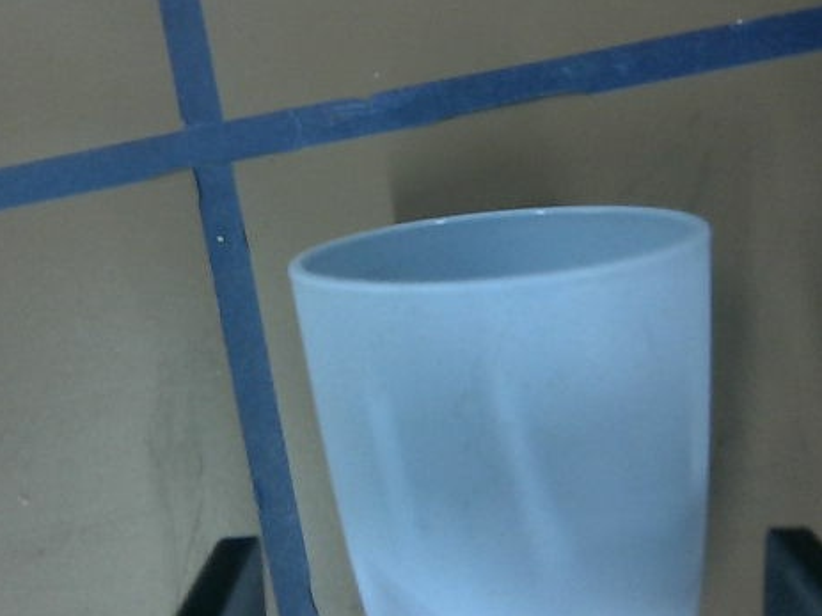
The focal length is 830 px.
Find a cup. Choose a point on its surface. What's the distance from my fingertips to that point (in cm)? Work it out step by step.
Where the fingertips would meet: pixel (508, 549), depth ≈ 16.0 cm
Cup: pixel (508, 359), depth ≈ 14.0 cm
Forward = object depth − fingertip depth = 14.0 − 16.0 = -2.0 cm
Right of the fingertips ≈ -0.1 cm
Down from the fingertips ≈ -3.9 cm
Distance = √(forward² + right² + down²) = √((-2.0)² + (-0.1)² + (-3.9)²) = 4.4 cm
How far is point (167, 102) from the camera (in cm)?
20.1
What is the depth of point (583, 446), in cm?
14.3
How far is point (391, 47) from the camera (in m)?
0.198
